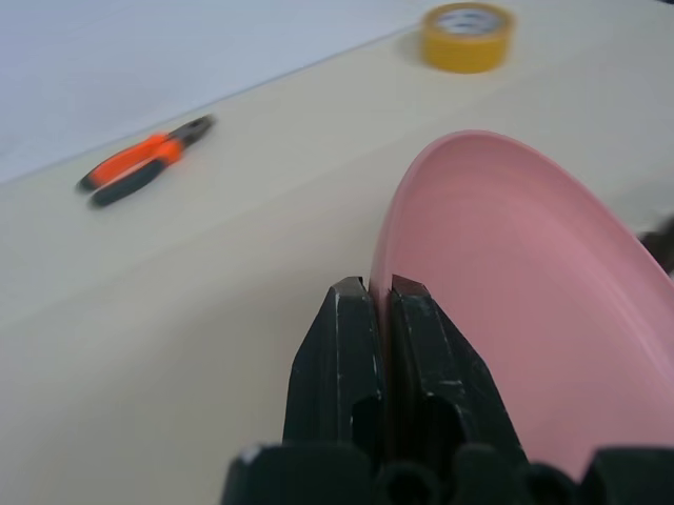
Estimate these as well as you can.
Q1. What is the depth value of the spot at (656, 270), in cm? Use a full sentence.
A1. From where the picture was taken, the spot at (656, 270) is about 20.3 cm away.

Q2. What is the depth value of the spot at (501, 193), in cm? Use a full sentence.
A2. From where the picture was taken, the spot at (501, 193) is about 18.5 cm away.

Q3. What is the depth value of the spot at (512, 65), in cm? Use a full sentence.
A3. From where the picture was taken, the spot at (512, 65) is about 49.5 cm away.

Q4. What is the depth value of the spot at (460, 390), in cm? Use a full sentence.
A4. From where the picture was taken, the spot at (460, 390) is about 6.3 cm away.

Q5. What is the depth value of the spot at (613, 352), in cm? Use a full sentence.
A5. From where the picture was taken, the spot at (613, 352) is about 19.1 cm away.

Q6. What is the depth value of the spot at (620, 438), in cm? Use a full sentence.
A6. From where the picture was taken, the spot at (620, 438) is about 17.5 cm away.

